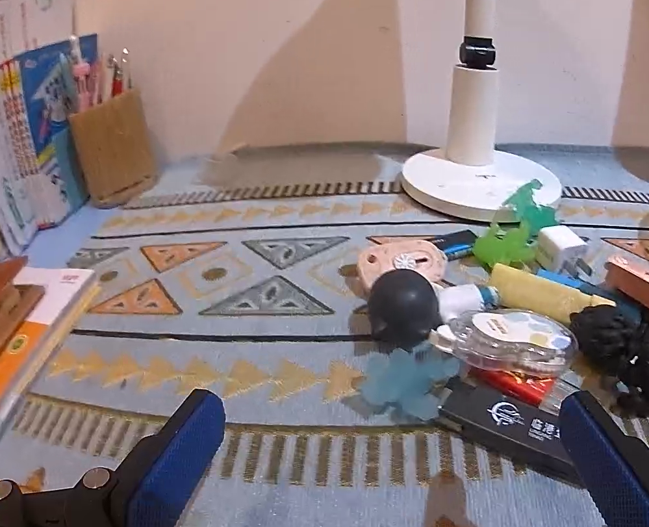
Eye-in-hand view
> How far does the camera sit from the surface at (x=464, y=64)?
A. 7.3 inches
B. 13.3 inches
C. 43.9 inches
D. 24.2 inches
B
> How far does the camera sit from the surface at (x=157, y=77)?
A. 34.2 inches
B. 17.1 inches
B
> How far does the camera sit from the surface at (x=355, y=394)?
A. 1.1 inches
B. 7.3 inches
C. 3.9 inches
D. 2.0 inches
B
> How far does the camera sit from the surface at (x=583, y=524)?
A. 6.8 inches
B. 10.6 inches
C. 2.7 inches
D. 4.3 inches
D
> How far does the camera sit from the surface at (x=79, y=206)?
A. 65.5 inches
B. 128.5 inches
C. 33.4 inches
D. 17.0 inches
D
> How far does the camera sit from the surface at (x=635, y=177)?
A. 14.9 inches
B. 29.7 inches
A
